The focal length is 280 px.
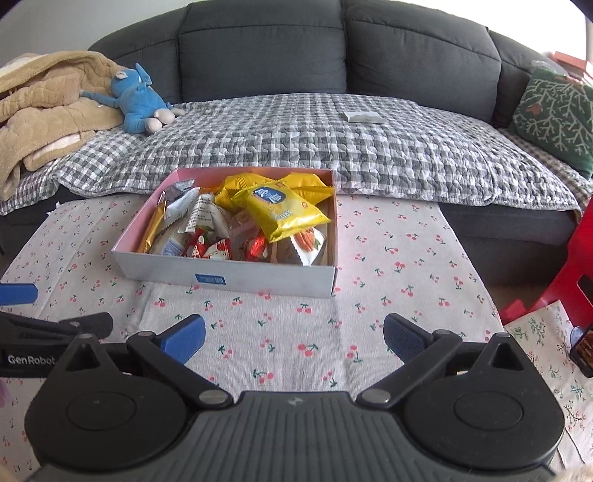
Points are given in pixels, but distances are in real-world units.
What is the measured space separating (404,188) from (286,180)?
8.08 inches

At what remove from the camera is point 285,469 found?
0.118ft

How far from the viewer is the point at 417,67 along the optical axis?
675mm

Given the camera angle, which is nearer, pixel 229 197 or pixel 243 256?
pixel 243 256

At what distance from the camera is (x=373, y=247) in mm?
333

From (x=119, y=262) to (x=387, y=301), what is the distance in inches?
11.98

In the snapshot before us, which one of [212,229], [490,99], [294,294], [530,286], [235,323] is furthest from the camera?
[490,99]

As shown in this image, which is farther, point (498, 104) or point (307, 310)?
point (498, 104)

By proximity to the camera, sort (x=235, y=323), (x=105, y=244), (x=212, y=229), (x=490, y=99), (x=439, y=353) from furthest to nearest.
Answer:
(x=490, y=99)
(x=105, y=244)
(x=212, y=229)
(x=235, y=323)
(x=439, y=353)

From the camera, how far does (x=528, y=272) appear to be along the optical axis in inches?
21.47

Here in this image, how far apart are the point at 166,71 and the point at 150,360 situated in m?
1.036

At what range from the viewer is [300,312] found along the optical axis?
0.264 m

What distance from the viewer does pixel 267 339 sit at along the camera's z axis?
24.2 centimetres

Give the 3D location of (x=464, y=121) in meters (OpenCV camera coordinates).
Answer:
(0.527, -0.405, 0.663)

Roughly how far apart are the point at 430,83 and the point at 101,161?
3.181 feet

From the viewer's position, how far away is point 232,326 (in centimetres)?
25.2

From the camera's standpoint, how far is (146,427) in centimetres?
4.1

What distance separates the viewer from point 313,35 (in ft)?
2.266

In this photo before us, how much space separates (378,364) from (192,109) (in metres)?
0.814

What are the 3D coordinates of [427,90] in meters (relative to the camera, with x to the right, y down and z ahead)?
(0.435, -0.526, 0.707)

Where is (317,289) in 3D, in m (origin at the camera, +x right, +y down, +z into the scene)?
(0.023, 0.037, 0.270)

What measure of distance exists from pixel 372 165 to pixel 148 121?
59.0 centimetres

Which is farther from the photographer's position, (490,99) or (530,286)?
(490,99)
